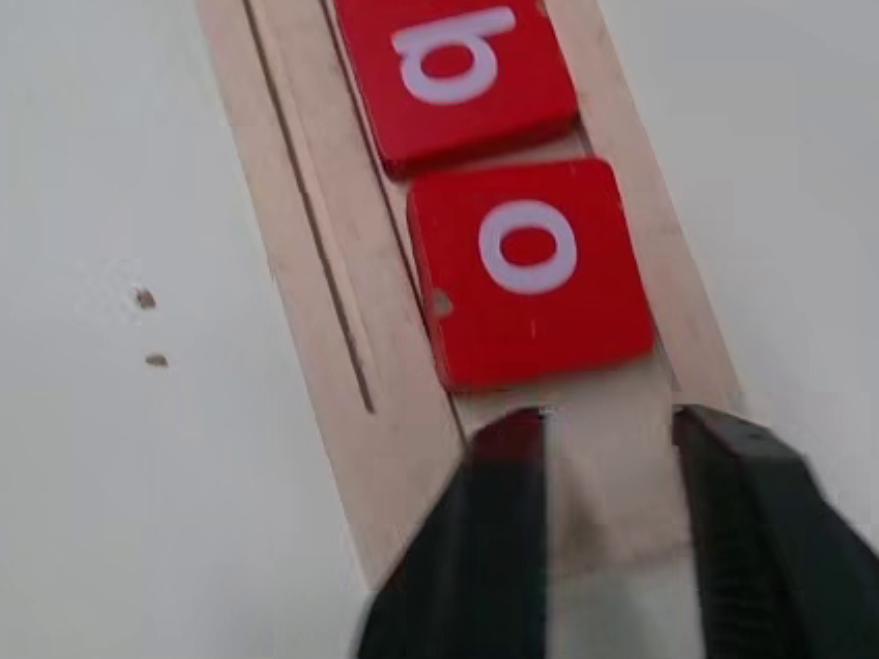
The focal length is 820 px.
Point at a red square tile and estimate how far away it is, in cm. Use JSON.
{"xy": [463, 77], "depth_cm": 13.2}
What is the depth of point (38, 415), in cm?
13.0
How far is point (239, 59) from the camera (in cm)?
13.7
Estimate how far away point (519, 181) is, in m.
0.13
